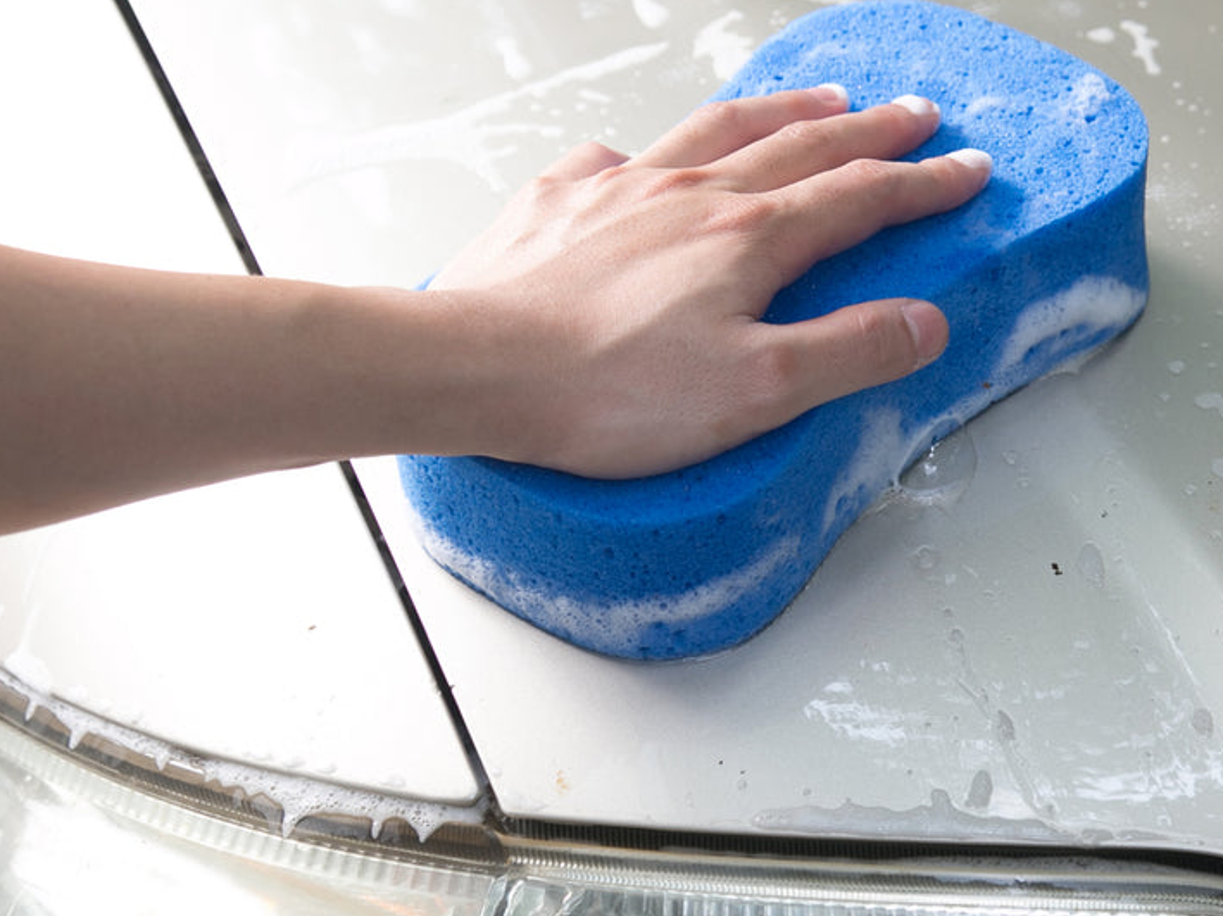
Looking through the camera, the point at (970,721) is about 577 mm away.
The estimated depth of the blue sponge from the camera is 619 mm.
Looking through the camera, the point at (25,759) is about 607 mm away.
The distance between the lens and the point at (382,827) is 573 mm.
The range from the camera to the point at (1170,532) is 609 mm.
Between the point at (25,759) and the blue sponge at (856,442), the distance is 226 mm.
